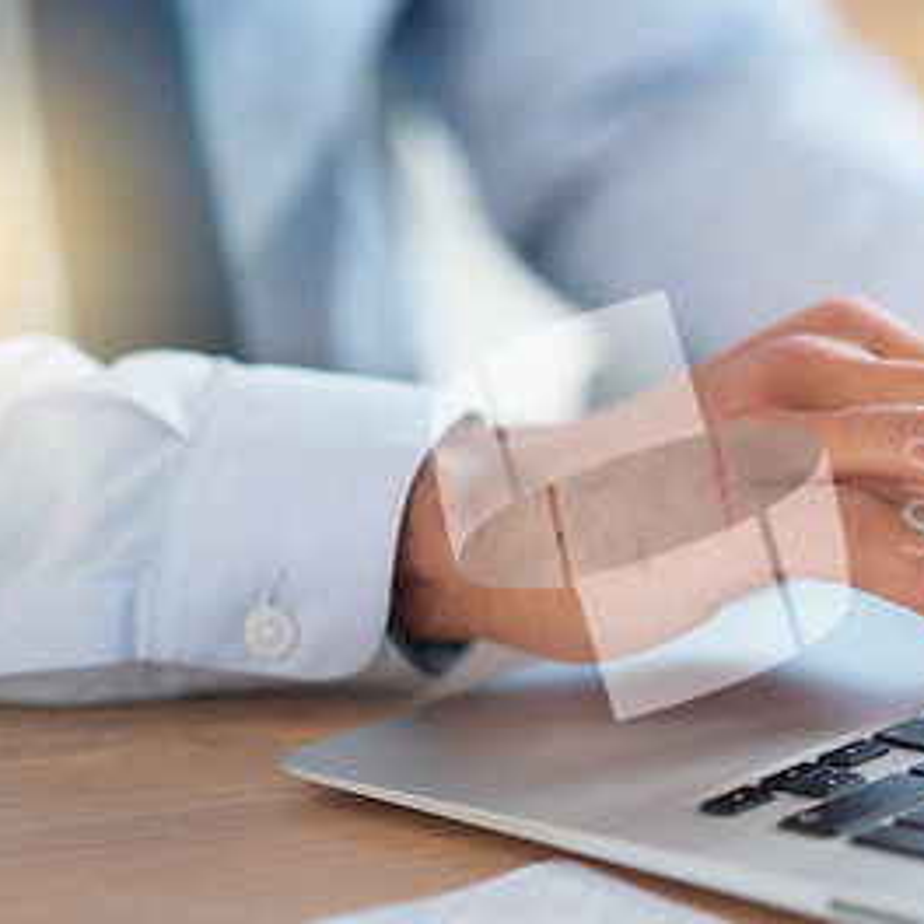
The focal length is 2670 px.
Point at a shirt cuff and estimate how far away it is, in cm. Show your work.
Pixel: (288, 526)
Edge pixels: (218, 666), (358, 379)
Apparent span = sqrt((358 - 218)**2 + (666 - 379)**2) = 319 px
True span ~ 8.0 cm
Distance = focal length * true span / apparent span = 2670 * 8.0 / 319 = 67.0 cm
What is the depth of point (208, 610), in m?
0.664
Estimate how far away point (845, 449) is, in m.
0.612
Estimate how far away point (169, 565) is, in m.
0.666
